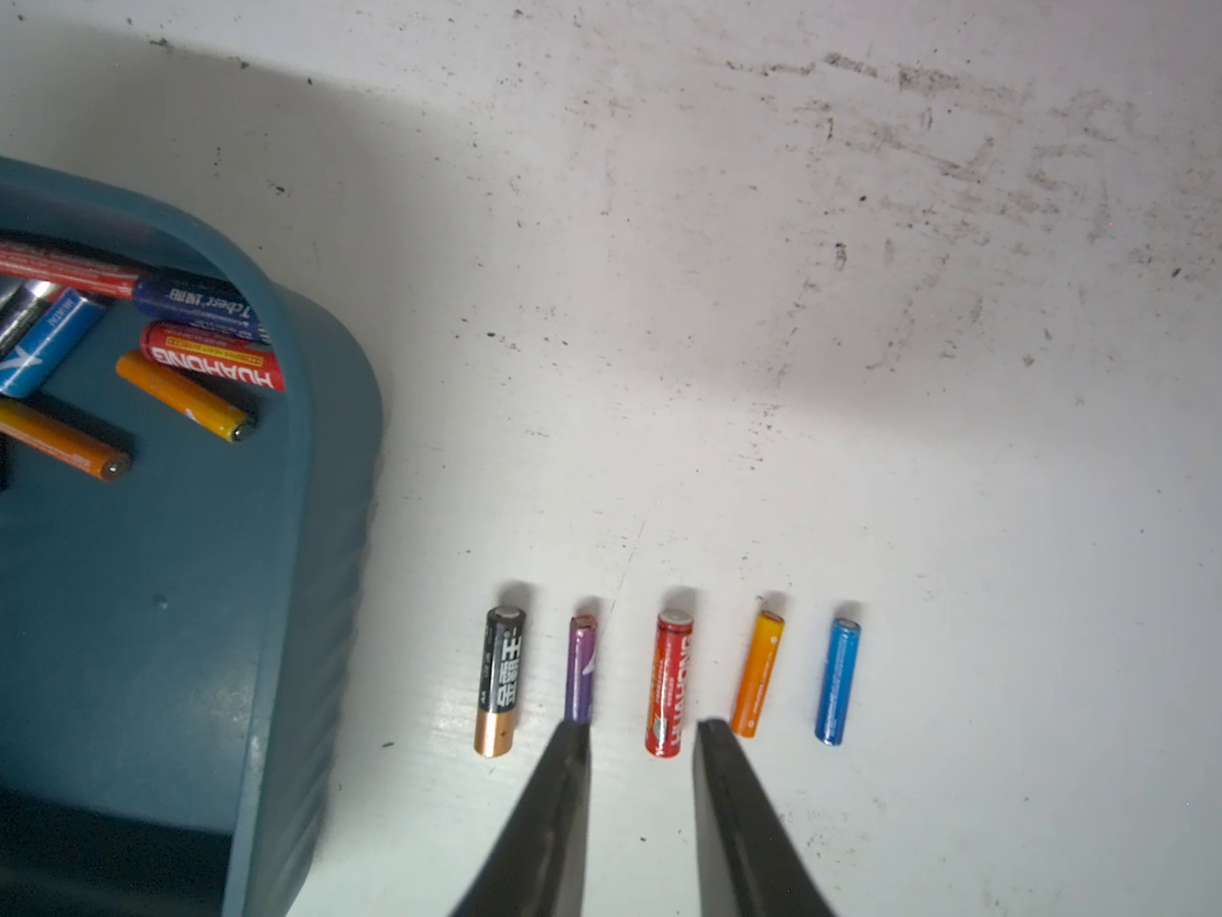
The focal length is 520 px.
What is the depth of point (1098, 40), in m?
0.18
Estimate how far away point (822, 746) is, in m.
0.20
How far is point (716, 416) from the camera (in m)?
0.19
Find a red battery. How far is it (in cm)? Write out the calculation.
Location: (668, 682)
Opposite edges: (660, 758), (676, 609)
Span in pixels = sqrt((676 - 660)^2 + (758 - 609)^2) = 150 px
Physical span ≈ 5.1 cm
Depth = focal length * physical span / span in pixels = 520 * 5.1 / 150 = 17.7 cm
